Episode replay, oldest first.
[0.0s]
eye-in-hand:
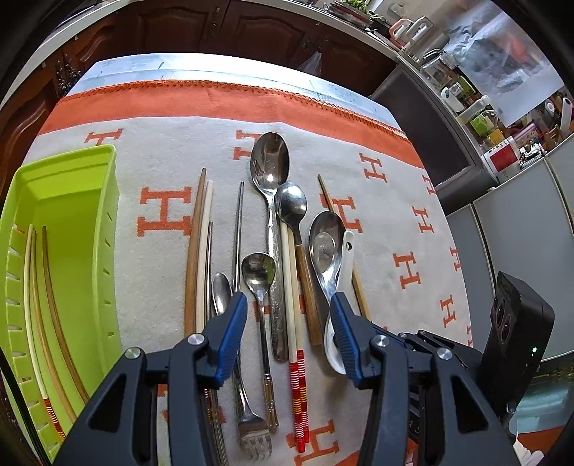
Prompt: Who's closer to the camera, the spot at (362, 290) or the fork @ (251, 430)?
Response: The fork @ (251, 430).

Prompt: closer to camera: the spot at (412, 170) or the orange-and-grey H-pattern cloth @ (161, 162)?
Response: The orange-and-grey H-pattern cloth @ (161, 162).

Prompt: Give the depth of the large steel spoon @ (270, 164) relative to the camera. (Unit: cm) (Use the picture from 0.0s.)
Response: 19.4cm.

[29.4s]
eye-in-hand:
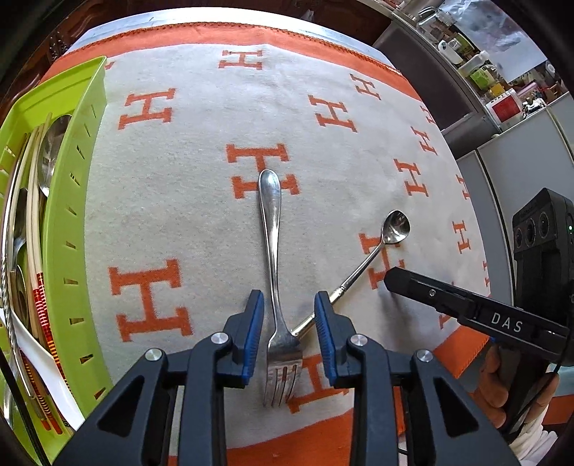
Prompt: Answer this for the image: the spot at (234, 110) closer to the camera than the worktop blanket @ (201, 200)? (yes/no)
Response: No.

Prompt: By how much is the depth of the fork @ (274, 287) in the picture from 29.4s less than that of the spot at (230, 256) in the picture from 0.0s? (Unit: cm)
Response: 3.9cm.

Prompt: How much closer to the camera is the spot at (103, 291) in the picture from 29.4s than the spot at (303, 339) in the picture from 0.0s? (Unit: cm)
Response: 7.3cm.

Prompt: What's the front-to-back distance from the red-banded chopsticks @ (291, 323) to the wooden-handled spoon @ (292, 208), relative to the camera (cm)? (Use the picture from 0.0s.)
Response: 3.0cm.

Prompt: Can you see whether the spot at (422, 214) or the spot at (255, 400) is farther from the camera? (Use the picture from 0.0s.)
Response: The spot at (422, 214).

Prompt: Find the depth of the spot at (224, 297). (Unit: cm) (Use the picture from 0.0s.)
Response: 15.6cm.

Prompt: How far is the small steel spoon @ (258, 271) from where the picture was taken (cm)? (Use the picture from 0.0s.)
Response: 16.6cm.

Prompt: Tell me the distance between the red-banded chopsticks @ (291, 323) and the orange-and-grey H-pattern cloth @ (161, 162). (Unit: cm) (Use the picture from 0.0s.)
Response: 18.2cm.

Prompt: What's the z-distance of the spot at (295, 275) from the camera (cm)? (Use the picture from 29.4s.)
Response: 13.9cm.

